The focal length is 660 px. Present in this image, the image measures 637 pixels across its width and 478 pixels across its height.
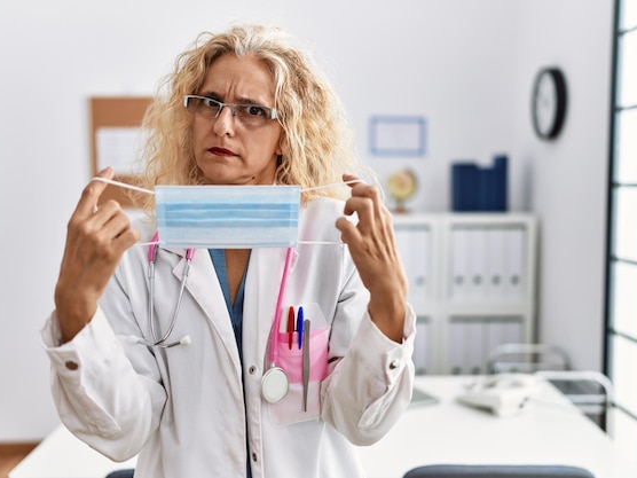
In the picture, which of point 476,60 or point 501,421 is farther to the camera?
point 476,60

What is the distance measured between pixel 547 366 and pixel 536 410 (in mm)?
1271

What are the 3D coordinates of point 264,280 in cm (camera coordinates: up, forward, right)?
(-8, 126, -10)

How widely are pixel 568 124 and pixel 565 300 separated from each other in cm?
84

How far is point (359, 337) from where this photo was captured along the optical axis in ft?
3.74

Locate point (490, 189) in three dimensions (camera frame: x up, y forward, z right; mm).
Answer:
(264, 3546, 922)

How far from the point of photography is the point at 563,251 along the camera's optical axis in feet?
10.4

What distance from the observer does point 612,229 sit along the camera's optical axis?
108 inches

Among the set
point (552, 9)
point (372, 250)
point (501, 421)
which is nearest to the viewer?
point (372, 250)

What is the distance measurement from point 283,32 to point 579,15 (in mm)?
2152

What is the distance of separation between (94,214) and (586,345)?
8.38 ft

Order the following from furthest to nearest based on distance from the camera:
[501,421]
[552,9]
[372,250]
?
1. [552,9]
2. [501,421]
3. [372,250]

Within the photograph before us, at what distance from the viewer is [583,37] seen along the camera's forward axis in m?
2.96

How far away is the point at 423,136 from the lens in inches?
149

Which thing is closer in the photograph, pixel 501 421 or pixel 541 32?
pixel 501 421

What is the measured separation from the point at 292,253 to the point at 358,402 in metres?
0.32

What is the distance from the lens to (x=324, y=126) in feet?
4.72

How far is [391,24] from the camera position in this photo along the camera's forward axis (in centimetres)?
373

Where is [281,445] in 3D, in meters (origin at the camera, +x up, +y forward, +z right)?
(-0.38, 1.21, -0.07)

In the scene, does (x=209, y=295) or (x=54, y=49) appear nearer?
(x=209, y=295)

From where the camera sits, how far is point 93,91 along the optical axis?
3.75 metres

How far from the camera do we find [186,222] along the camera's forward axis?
119 centimetres

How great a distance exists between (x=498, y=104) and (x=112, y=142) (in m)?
2.21
